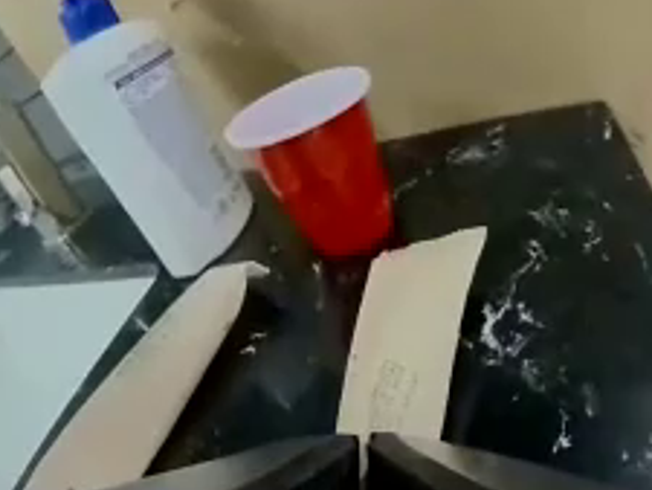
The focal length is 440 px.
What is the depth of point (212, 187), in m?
0.26
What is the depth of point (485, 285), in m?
0.18
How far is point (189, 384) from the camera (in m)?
0.18
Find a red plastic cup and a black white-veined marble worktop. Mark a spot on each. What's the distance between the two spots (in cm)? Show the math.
Red plastic cup: pixel (317, 160), depth ≈ 18.8 cm
Black white-veined marble worktop: pixel (586, 256), depth ≈ 17.4 cm
Difference in the image plane ≈ 12.2 cm
Depth difference = 18.8 − 17.4 = 1.4 cm
Straight-line distance = √(difference in the image plane² + depth difference²) = √(12.2² + 1.4²) = 12.3 cm
